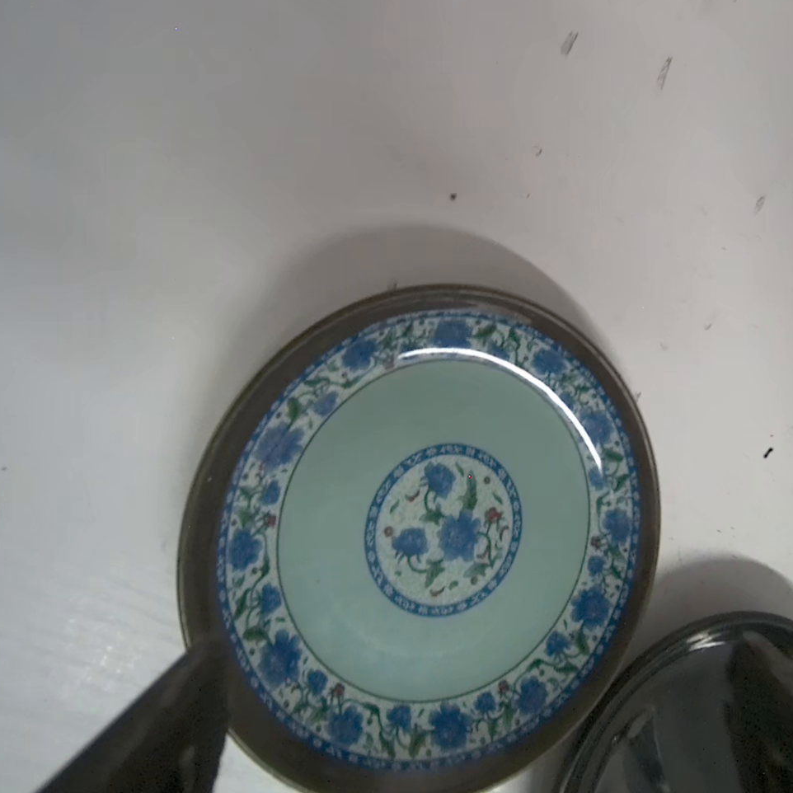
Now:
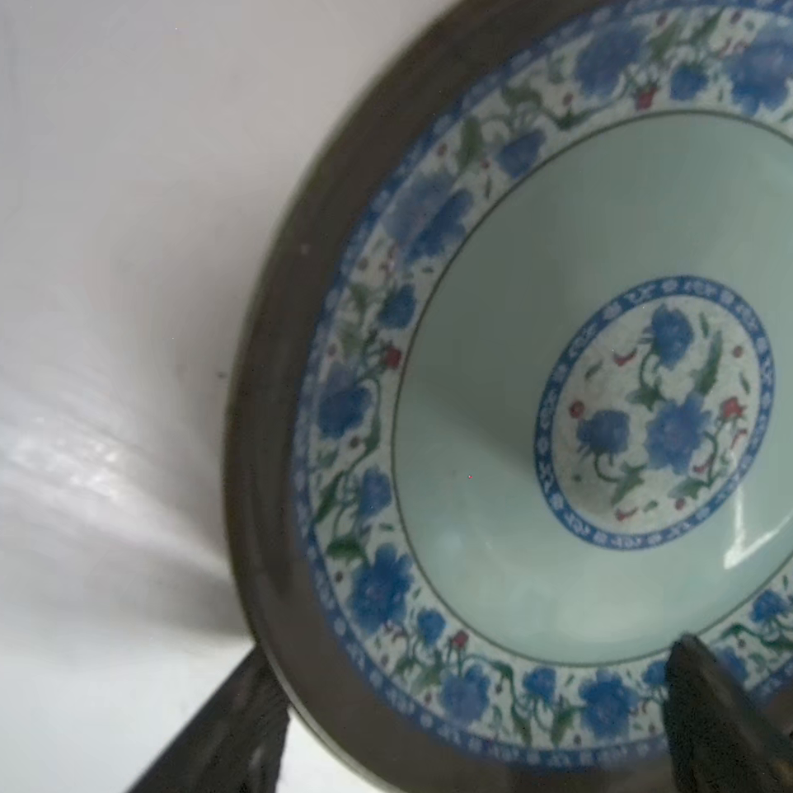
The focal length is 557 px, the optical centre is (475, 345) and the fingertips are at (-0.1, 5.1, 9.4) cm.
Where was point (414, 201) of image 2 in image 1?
[268, 440]
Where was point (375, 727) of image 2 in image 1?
[282, 747]
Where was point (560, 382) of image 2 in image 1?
[375, 517]
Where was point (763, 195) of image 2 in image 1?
[477, 390]
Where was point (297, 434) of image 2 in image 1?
[219, 570]
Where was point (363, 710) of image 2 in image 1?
[273, 735]
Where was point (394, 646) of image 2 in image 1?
[292, 695]
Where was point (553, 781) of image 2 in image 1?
[412, 781]
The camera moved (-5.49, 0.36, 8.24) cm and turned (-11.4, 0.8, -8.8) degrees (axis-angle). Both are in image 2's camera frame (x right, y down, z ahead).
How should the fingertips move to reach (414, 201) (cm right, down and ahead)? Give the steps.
Match in image 1: (268, 440)
Lens distortion: small
Without the rotation = (268, 440) rotated by (11.4, -0.8, 8.8) degrees = (257, 296)
Shift in x = 257 - 414 = -157 px
Pixels from centre = 257 - 475 = -218 px
Depth = (focal length × move right - pixels from centre × move ahead) / shift = (557 × (-5.49) - (-218) × 8.24) / (-157) = (-3057.93 - (-1796.32)) / (-157) = -1261.61 / (-157) = 8.0 cm
Right of the camera ≈ -0.9 cm
Down from the camera ≈ -1.9 cm
Offset = (right, down, depth) - fingertips = (-0.9, -1.9, 8.0) - (-0.1, 5.1, 9.4) = (-0.8, -7.0, -1.4) cm
If I closed now, would that point be between the fingertips? no
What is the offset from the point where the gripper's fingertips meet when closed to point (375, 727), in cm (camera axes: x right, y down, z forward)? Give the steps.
Match in image 1: (282, 747)
Lens distortion: small, but non-square pixels can throw off triangulation
Depth ≈ 9.7 cm
Right of the camera ≈ -1.7 cm
Down from the camera ≈ 6.2 cm
Offset = (right, down, depth) - fingertips = (-1.7, 6.2, 9.7) - (-0.1, 5.1, 9.4) = (-1.6, 1.1, 0.3) cm
If I closed now, would that point be between the fingertips? maybe
